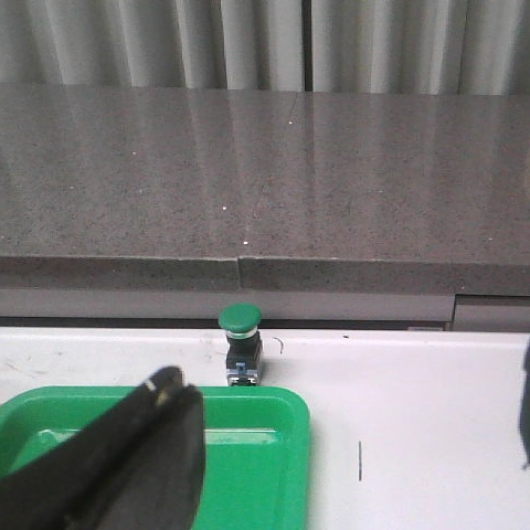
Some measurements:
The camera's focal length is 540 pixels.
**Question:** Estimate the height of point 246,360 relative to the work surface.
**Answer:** 3.3 cm

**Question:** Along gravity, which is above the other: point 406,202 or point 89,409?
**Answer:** point 406,202

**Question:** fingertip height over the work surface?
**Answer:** 29.6 cm

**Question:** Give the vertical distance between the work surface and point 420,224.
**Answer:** 9.4 cm

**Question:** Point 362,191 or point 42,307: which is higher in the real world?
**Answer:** point 362,191

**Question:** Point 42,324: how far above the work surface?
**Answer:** 0.0 cm

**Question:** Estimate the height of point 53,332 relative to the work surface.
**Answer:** 0.0 cm

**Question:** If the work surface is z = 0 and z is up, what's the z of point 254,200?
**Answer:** 9.4 cm

